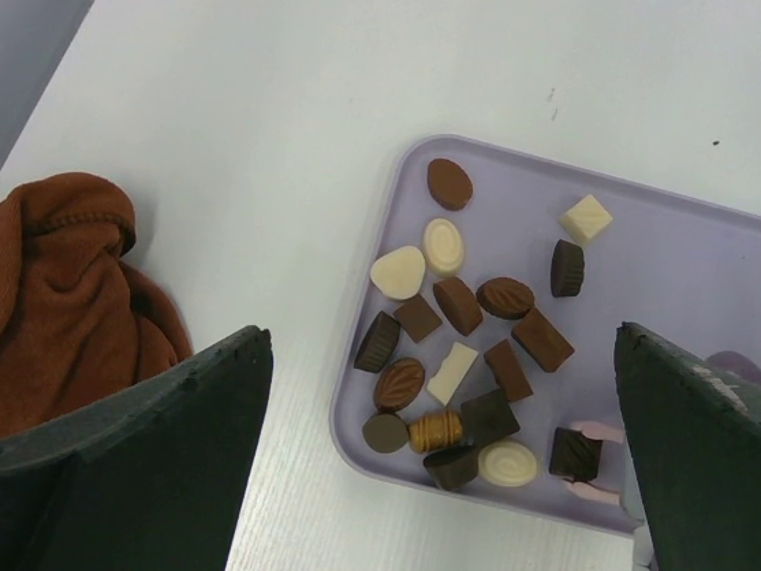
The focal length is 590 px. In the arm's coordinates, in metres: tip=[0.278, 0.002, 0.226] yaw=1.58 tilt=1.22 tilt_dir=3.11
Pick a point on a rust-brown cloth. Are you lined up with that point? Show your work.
Rust-brown cloth: pixel (23, 316)
Going straight down, the gripper lands at: (408, 412)
Gap right in the picture: about -0.191 m
Gap up in the picture: about 0.040 m
Picture right, in the arm's axes = (cos(yaw), sin(yaw)) = (cos(1.58), sin(1.58)) = (-0.009, 1.000)
Picture up, in the arm's axes = (-sin(yaw), cos(yaw)) = (-1.000, -0.009)
Move = gap right * picture right + gap up * picture up = -0.191 * (-0.009, 1.000) + 0.040 * (-1.000, -0.009) = (-0.038, -0.191) m
New position = tip + move = (0.278, 0.002) + (-0.038, -0.191) = (0.240, -0.189) m
Distance to move = sqrt((-0.038)^2 + (-0.191)^2) = 0.195 m
Lined up (within 0.02 m)? 0.195 >= 0.02, so no
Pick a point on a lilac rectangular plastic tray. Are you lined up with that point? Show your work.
Lilac rectangular plastic tray: pixel (719, 275)
Going straight down, the gripper lands at: (408, 412)
Gap right in the picture: about 0.208 m
Gap up in the picture: about 0.090 m
Picture right, in the arm's axes = (cos(yaw), sin(yaw)) = (cos(1.58), sin(1.58)) = (-0.009, 1.000)
Picture up, in the arm's axes = (-sin(yaw), cos(yaw)) = (-1.000, -0.009)
Move = gap right * picture right + gap up * picture up = 0.208 * (-0.009, 1.000) + 0.090 * (-1.000, -0.009) = (-0.092, 0.207) m
New position = tip + move = (0.278, 0.002) + (-0.092, 0.207) = (0.186, 0.209) m
Distance to move = sqrt((-0.092)^2 + 0.207^2) = 0.227 m
Lined up (within 0.02 m)? 0.227 >= 0.02, so no
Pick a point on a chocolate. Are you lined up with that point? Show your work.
Chocolate: pixel (538, 336)
Going straight down, the gripper lands at: (408, 412)
Gap right in the picture: about 0.076 m
Gap up in the picture: about 0.042 m
Picture right, in the arm's axes = (cos(yaw), sin(yaw)) = (cos(1.58), sin(1.58)) = (-0.009, 1.000)
Picture up, in the arm's axes = (-sin(yaw), cos(yaw)) = (-1.000, -0.009)
Move = gap right * picture right + gap up * picture up = 0.076 * (-0.009, 1.000) + 0.042 * (-1.000, -0.009) = (-0.043, 0.076) m
New position = tip + move = (0.278, 0.002) + (-0.043, 0.076) = (0.235, 0.078) m
Distance to move = sqrt((-0.043)^2 + 0.076^2) = 0.087 m
Lined up (within 0.02 m)? 0.087 >= 0.02, so no
